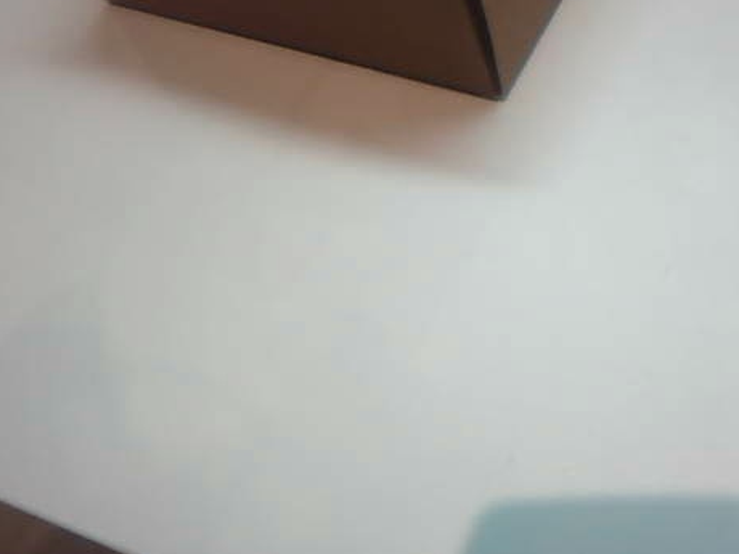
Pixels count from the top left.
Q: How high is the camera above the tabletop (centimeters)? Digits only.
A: 19
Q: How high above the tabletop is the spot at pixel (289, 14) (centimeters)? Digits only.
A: 2
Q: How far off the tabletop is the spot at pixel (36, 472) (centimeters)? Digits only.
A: 0
